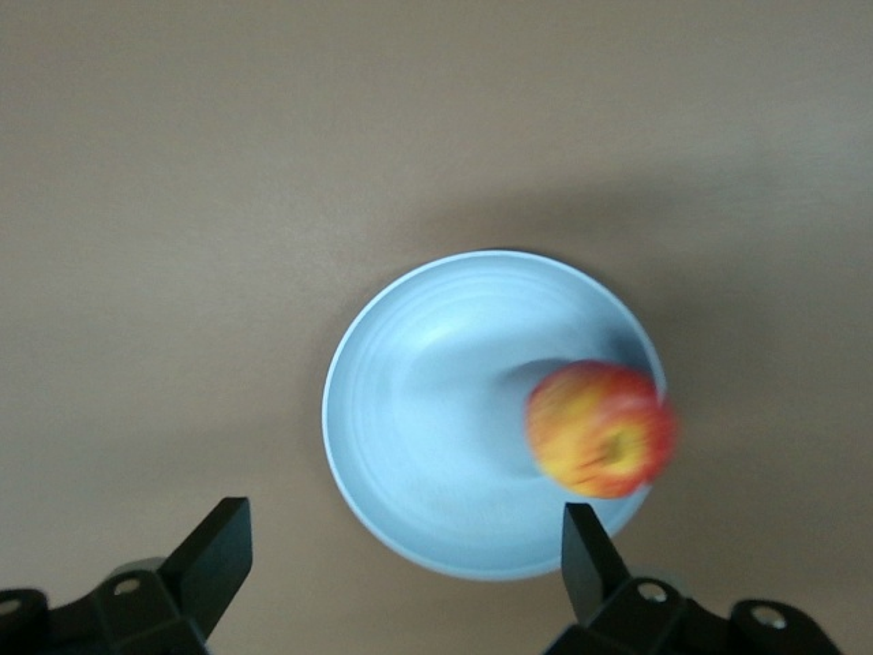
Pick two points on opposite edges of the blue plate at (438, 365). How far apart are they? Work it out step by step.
Real size ≈ 20.0 cm
Opposite edges: (462, 576), (518, 252)
Size in the image = √((518 − 462)² + (576 − 252)²) = 329 px
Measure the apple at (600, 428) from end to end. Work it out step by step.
Real size ≈ 7.2 cm
Opposite edges: (567, 366), (633, 490)
Size in the image = √((633 − 567)² + (490 − 366)²) = 140 px
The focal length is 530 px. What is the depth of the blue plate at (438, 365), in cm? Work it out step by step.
Depth = focal length × real size / size in the image = 530 × 20.0 / 329 = 32.2 cm
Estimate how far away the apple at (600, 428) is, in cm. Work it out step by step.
Depth = focal length × real size / size in the image = 530 × 7.2 / 140 = 27.3 cm
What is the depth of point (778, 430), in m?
0.329
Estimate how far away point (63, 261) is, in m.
0.328
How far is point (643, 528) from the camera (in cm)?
34.4
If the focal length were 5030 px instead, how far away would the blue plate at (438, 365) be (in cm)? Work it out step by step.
Depth = focal length × real size / size in the image = 5030 × 20.0 / 329 = 305.8 cm
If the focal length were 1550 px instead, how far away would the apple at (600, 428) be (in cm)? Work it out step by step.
Depth = focal length × real size / size in the image = 1550 × 7.2 / 140 = 79.7 cm
